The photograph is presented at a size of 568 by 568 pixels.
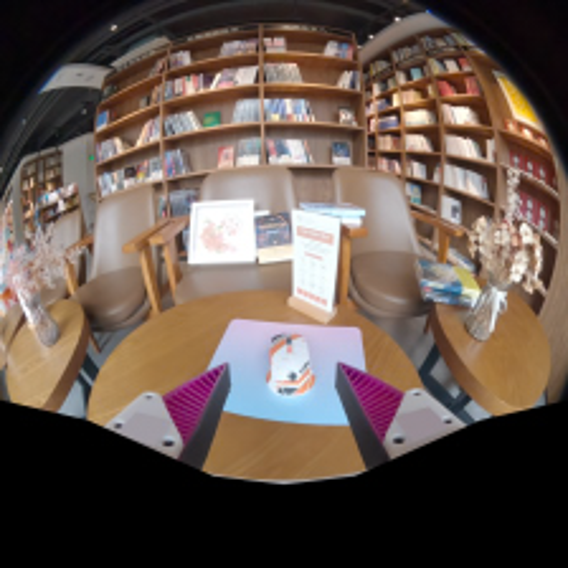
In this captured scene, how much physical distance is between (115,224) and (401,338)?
168.1cm

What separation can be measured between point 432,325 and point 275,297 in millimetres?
404

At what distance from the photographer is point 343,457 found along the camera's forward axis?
0.21 m

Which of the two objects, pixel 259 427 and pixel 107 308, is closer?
pixel 259 427

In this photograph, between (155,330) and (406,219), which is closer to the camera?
(155,330)

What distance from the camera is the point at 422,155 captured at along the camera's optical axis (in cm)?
210.5

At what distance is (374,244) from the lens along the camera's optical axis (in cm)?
103.6

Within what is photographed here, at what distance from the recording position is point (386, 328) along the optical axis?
3.834 ft

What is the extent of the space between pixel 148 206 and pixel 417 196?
118.27 inches

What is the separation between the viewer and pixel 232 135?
1.63 m

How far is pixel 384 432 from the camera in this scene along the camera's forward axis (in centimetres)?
7.0

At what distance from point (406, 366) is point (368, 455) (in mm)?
321

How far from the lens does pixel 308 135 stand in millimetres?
1693

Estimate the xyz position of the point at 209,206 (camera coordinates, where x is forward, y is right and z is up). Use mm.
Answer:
(893, -328, 334)

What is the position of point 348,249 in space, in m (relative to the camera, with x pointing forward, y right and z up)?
(0.738, 0.221, 0.115)

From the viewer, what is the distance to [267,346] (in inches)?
15.21

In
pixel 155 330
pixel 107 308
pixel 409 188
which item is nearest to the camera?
pixel 155 330

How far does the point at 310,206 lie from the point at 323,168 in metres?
1.39

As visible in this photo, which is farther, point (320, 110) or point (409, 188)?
point (409, 188)

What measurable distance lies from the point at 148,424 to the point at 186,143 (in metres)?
2.20

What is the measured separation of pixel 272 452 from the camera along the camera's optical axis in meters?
0.22

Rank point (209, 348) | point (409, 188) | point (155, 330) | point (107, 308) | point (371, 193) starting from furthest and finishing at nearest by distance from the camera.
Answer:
1. point (409, 188)
2. point (371, 193)
3. point (107, 308)
4. point (155, 330)
5. point (209, 348)

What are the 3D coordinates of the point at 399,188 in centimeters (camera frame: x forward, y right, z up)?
(101.6, 62.8, 51.5)
